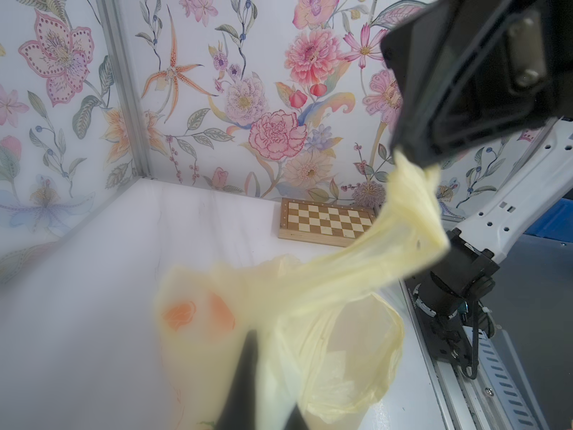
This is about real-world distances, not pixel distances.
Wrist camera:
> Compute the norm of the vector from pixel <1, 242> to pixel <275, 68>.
Approx. 65.4 cm
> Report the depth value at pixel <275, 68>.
Approx. 57.3 cm
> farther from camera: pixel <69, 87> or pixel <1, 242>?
Pixel <69, 87>
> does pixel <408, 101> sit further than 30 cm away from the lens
No
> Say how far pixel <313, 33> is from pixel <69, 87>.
Approx. 54.8 cm
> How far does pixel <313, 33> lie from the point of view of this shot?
Approx. 53.3 cm
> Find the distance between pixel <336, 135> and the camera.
Approx. 65.1 cm
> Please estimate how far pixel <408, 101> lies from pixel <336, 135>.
Approx. 56.5 cm
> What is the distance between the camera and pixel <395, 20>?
Approx. 51.3 cm
